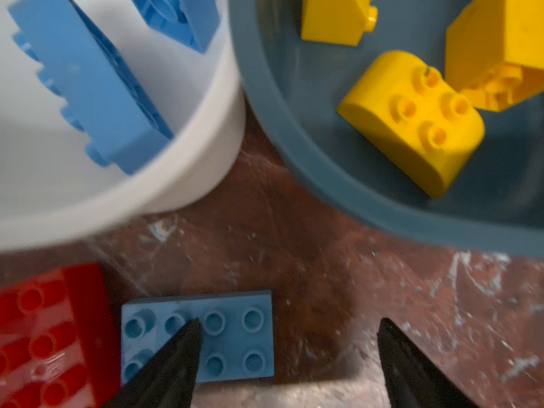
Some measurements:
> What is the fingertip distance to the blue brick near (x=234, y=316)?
0.023 m away.
